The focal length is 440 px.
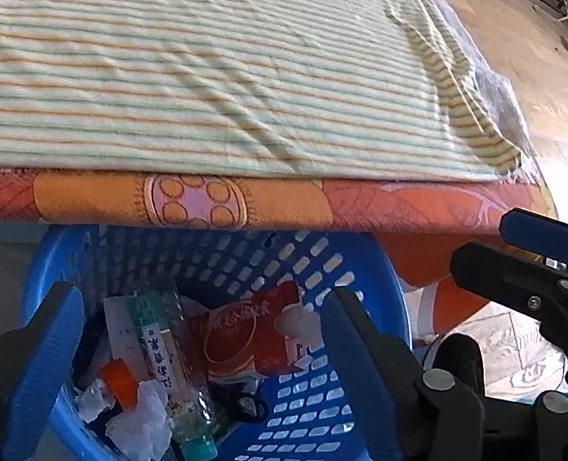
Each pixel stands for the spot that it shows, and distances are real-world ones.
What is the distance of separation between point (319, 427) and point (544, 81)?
1.55 metres

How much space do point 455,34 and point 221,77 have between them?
34.5cm

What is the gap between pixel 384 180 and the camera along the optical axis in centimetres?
28.1

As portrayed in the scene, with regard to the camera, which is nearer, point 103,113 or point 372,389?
point 372,389

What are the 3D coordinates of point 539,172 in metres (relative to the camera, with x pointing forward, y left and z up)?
(0.416, -0.280, 0.052)

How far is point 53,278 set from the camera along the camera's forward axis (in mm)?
233

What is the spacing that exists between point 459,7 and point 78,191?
1518 mm

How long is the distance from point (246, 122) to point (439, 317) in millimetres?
442

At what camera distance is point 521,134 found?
390mm

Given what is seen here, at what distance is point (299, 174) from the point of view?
24.8cm

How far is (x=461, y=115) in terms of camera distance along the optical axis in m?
0.35

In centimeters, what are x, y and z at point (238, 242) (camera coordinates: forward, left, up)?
(40.2, 4.1, -1.1)

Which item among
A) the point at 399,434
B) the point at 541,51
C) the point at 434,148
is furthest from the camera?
the point at 541,51

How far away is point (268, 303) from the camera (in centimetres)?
39.2

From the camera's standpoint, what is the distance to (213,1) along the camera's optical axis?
278 millimetres

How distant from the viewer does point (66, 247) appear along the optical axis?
245 millimetres

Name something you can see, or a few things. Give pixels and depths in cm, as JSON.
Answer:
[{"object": "striped yellow blanket", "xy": [141, 13], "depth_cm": 24.4}, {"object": "plastic bottle", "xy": [189, 413], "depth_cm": 36.9}, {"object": "red packet", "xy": [243, 332], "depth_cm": 39.8}, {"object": "orange cap", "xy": [119, 378], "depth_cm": 35.2}]

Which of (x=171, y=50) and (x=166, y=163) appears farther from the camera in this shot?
(x=171, y=50)
